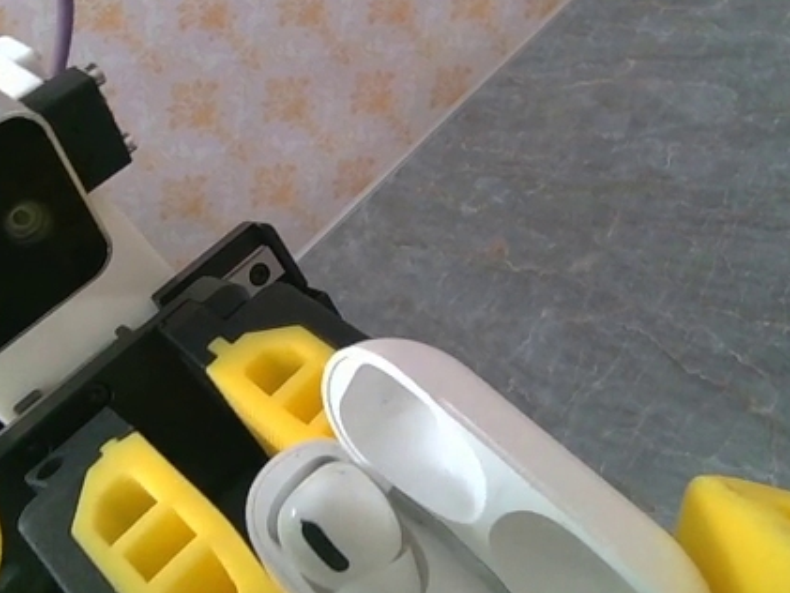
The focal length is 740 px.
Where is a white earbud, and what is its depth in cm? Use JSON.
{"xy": [338, 528], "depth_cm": 9.4}
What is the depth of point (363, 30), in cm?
73.5
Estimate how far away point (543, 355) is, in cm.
49.2
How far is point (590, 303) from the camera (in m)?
0.49
